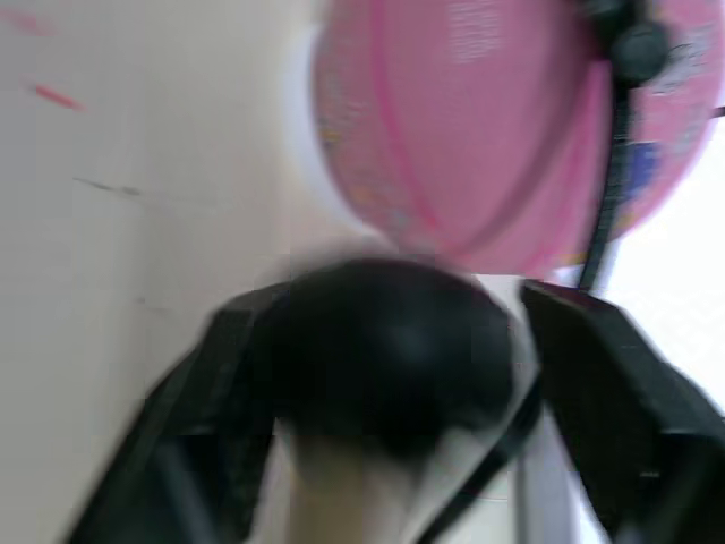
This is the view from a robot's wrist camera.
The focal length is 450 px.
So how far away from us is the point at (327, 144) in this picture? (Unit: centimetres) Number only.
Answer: 17.5
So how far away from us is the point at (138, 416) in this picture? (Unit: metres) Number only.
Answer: 0.062
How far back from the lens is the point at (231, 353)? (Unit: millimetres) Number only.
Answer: 67
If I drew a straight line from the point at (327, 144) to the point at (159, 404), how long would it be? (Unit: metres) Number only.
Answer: 0.133
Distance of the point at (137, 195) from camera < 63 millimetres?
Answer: Nope
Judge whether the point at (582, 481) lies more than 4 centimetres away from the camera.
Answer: Yep
